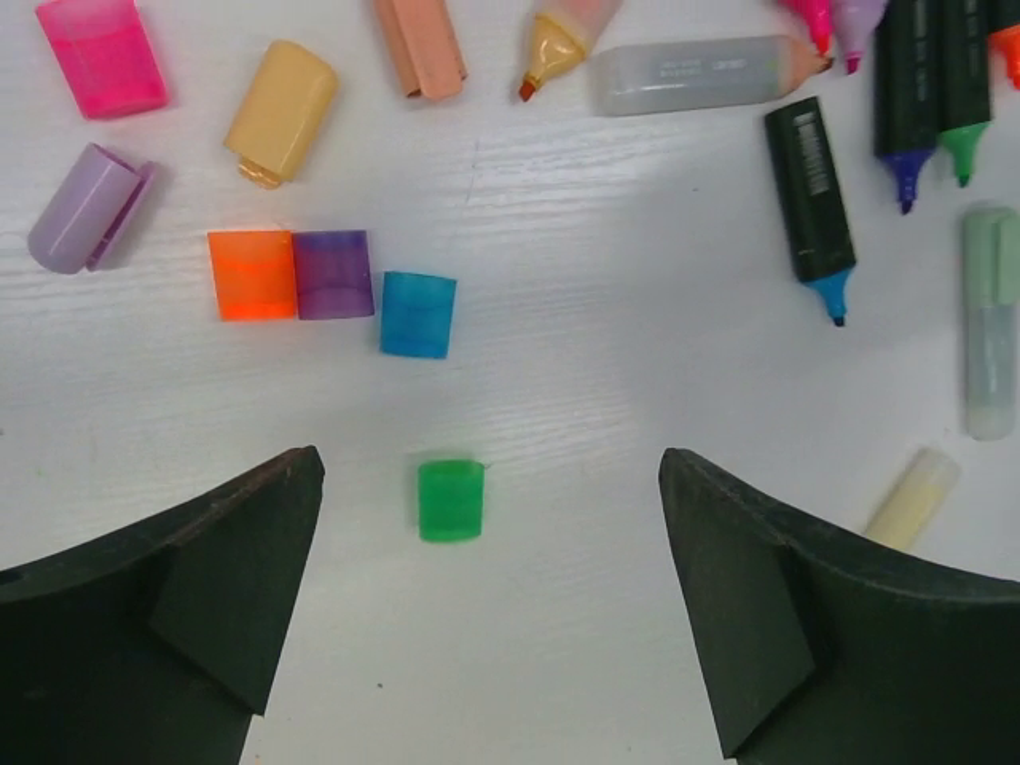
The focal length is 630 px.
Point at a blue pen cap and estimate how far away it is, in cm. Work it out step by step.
Location: (416, 298)
Edge pixels: (412, 355), (421, 275)
Apparent span = sqrt((421 - 412)^2 + (355 - 275)^2) = 81 px
True span ≈ 3.0 cm
Distance from the camera = focal length * true span / apparent span = 630 * 3.0 / 81 = 23.3 cm
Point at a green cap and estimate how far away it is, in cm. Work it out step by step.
Location: (451, 485)
Edge pixels: (451, 461), (451, 541)
Apparent span = 541 - 461 = 80 px
True span ≈ 3.2 cm
Distance from the camera = focal length * true span / apparent span = 630 * 3.2 / 80 = 25.2 cm
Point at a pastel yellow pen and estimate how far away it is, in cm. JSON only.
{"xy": [568, 27], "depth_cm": 21.8}
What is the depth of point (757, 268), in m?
0.274
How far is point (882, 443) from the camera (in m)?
0.315
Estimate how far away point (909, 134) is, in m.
0.262
